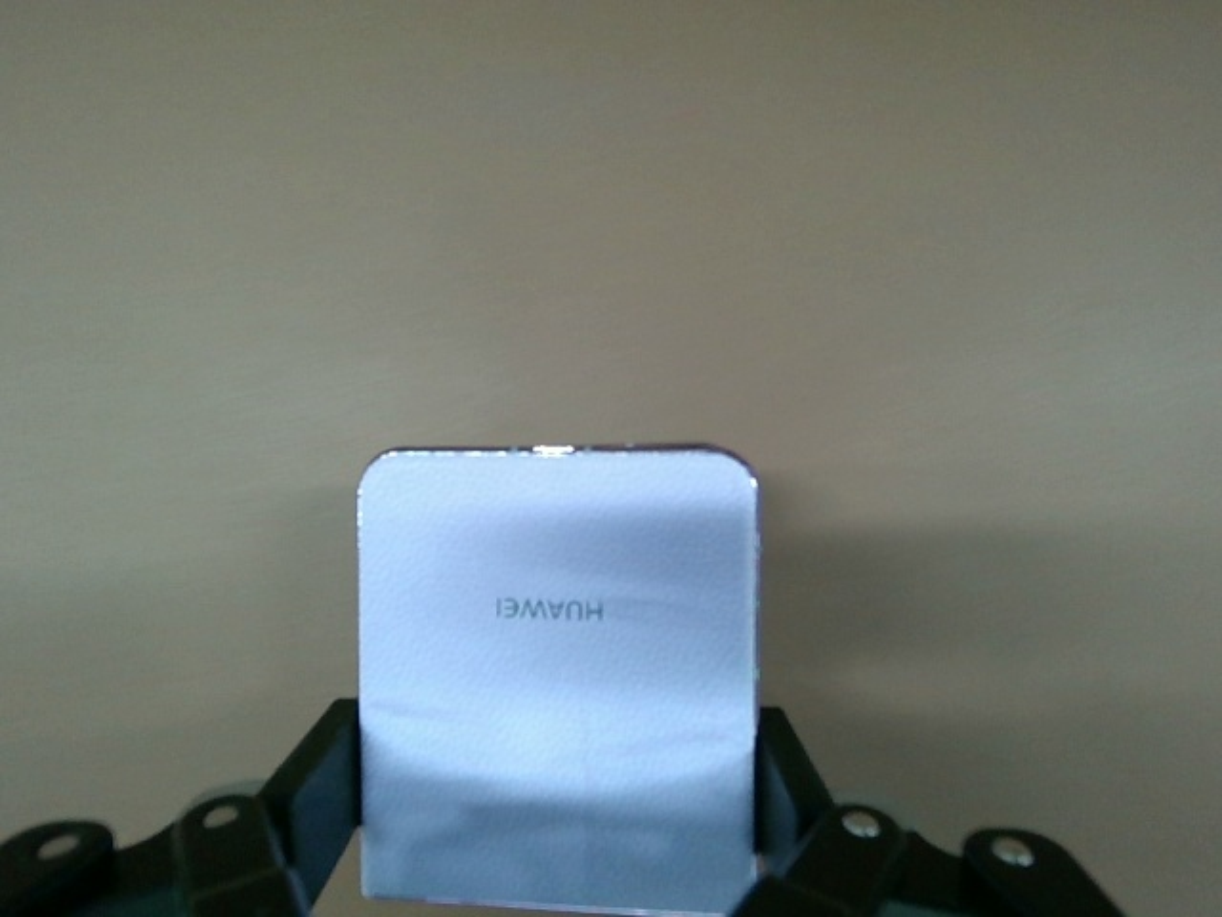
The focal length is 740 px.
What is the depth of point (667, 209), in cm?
20.0
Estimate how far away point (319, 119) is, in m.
0.21
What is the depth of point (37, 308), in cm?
20.4
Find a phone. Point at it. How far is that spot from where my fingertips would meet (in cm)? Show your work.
Where the fingertips would meet: at (567, 730), depth ≈ 16.4 cm
Phone: at (562, 593), depth ≈ 13.5 cm
Forward = object depth − fingertip depth = 13.5 − 16.4 = -2.9 cm
Right of the fingertips ≈ 0.1 cm
Down from the fingertips ≈ -3.6 cm
Distance = √(forward² + right² + down²) = √((-2.9)² + 0.1² + (-3.6)²) = 4.6 cm
